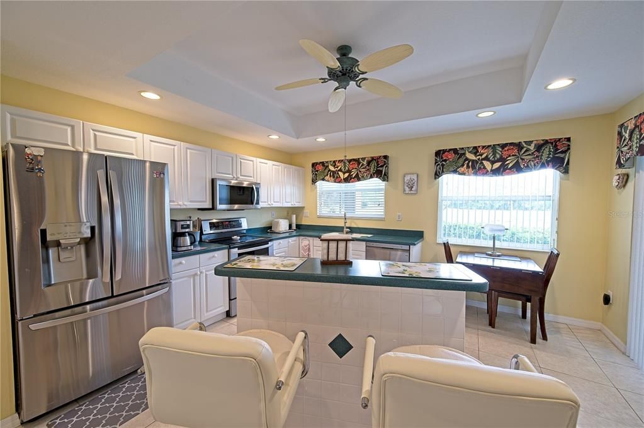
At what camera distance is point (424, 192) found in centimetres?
376

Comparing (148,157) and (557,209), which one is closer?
(148,157)

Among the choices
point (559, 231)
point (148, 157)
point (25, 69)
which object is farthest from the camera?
point (559, 231)

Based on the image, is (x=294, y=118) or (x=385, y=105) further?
(x=294, y=118)

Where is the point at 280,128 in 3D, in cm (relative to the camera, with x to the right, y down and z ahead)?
(-58, -120, 344)

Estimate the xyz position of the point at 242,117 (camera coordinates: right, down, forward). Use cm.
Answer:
(-93, -113, 288)

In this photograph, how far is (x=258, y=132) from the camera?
341 cm

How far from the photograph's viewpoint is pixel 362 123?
10.7 ft

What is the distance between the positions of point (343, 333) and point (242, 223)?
283 centimetres

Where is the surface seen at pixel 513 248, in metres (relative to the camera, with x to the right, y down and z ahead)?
(2.50, 0.46, 3.22)

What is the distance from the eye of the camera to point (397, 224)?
4.00 m

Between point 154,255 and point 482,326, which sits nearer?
point 154,255

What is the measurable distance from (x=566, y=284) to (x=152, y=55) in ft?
15.4

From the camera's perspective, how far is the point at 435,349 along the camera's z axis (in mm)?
1198

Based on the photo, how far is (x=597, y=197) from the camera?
2.79 m

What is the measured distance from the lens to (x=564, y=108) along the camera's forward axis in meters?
2.58

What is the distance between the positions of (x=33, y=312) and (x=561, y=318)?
16.4ft

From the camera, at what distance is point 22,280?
1.58 m

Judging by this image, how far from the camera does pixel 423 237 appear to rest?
149 inches

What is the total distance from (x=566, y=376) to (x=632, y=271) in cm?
119

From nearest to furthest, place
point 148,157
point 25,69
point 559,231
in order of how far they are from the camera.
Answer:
1. point 25,69
2. point 148,157
3. point 559,231

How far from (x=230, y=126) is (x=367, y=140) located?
2.04 meters

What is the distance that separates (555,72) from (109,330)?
400 cm
